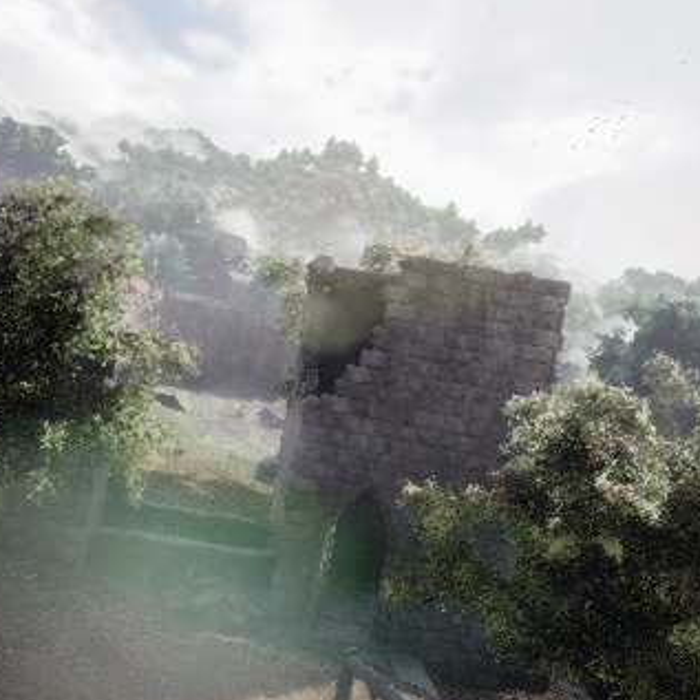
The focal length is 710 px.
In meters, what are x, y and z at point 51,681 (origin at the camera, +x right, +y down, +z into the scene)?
(-5.16, 5.75, 11.60)

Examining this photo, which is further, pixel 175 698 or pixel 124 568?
pixel 124 568

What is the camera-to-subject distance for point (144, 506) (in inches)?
824

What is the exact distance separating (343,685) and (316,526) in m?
5.39

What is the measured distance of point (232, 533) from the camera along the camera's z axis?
21.4 m

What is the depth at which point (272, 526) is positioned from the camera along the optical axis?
20.4 metres

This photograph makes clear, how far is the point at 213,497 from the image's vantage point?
26221 millimetres

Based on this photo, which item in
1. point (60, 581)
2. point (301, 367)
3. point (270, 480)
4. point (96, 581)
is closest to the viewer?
point (60, 581)

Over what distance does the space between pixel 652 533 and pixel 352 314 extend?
46.2ft

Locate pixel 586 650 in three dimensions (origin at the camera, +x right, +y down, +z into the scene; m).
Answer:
(3.13, 4.08, 9.78)

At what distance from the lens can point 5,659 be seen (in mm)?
11750

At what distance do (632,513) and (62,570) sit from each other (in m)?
12.7

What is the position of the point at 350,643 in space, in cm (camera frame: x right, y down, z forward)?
(-7, 735, 1745)

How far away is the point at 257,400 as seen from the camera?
1955 inches

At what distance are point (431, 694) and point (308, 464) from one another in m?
5.81

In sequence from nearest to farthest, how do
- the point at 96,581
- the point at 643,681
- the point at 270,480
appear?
1. the point at 643,681
2. the point at 96,581
3. the point at 270,480

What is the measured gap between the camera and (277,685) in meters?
13.7

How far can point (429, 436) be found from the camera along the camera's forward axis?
58.1 feet

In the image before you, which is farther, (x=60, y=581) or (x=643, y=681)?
(x=60, y=581)

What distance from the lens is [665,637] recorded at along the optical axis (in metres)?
9.69

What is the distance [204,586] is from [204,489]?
32.7 feet

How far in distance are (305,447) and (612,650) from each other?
8859mm
